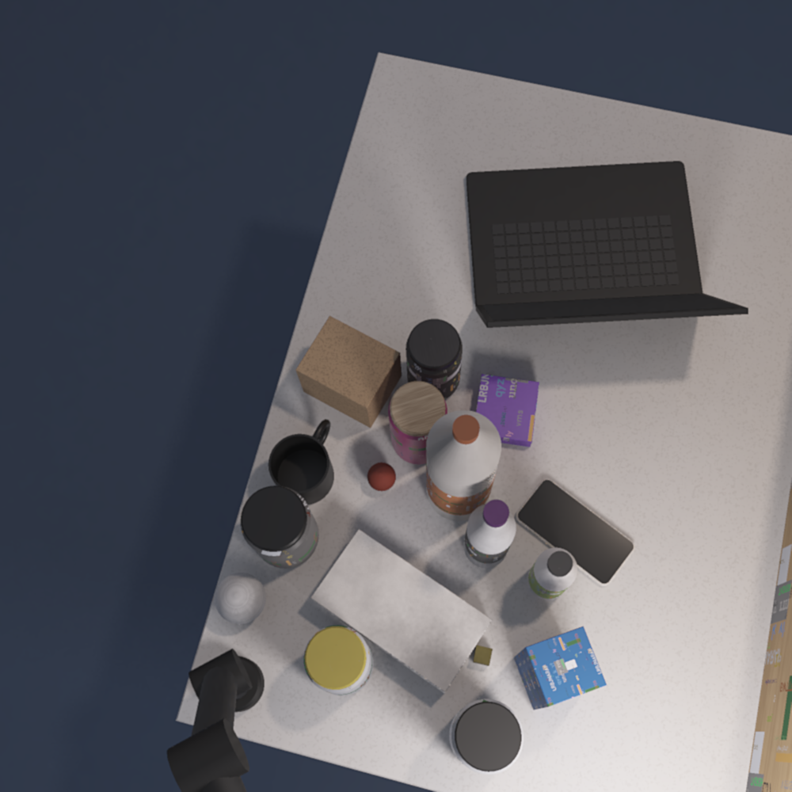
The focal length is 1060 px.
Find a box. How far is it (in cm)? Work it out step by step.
Pixel: (401, 611)
Endpoints: (334, 563), (467, 656)
Size in pixels = √((467 - 334)² + (656 - 563)²) = 162 px
True size ≈ 20.9 cm
Depth = focal length × true size / size in pixels = 1060 × 20.9 / 162 = 136.8 cm
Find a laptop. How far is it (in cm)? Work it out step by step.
Pixel: (585, 245)
Endpoints: (471, 250), (695, 238)
Size in pixels = √((695 - 471)² + (250 - 238)²) = 224 px
True size ≈ 32.9 cm
Depth = focal length × true size / size in pixels = 1060 × 32.9 / 224 = 155.7 cm
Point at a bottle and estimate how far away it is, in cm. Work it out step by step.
Pixel: (489, 534)
Endpoints: (466, 528), (512, 538)
Size in pixels = √((512 - 466)² + (538 - 528)²) = 47 px
True size ≈ 5.8 cm
Depth = focal length × true size / size in pixels = 1060 × 5.8 / 47 = 130.8 cm
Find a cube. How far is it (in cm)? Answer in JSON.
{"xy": [482, 655], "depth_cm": 137.0}
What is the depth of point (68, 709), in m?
2.158
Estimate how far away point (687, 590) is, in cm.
140.9
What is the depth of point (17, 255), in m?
2.474
